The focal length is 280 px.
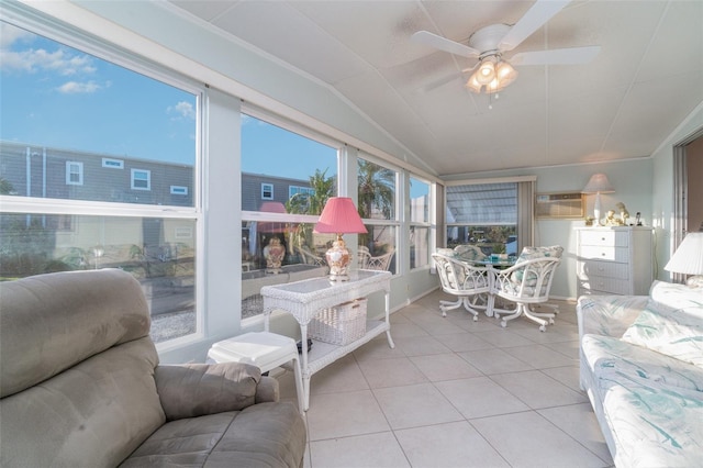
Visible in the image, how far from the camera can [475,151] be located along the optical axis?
4.37m

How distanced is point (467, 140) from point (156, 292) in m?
3.96

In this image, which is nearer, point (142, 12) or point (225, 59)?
point (142, 12)

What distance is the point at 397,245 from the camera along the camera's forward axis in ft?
14.1

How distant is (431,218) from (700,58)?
364 cm

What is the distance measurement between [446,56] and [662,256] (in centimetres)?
394

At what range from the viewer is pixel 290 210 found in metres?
2.55

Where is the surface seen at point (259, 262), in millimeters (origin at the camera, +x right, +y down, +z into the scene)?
(-740, 226, 2297)

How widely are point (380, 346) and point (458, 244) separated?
3.49 m

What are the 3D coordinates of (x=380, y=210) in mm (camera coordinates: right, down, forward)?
(404, -327, 3949)

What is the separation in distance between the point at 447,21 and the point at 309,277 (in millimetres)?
2278

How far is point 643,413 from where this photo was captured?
1.09 metres

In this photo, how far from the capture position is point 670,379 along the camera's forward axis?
1.35 m

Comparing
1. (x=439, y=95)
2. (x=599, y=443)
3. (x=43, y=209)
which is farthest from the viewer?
(x=439, y=95)

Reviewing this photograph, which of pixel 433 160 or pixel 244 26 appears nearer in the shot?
pixel 244 26

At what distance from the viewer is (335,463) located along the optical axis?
142 cm

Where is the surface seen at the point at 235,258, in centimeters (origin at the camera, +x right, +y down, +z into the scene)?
(-82, 18, 203)

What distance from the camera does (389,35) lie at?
6.52 ft

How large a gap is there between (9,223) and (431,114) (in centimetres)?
342

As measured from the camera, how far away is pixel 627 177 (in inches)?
170

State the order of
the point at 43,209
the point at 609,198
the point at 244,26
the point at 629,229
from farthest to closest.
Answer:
the point at 609,198 → the point at 629,229 → the point at 244,26 → the point at 43,209

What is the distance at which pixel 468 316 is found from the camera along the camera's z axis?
3812mm

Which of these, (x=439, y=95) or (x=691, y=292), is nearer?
(x=691, y=292)
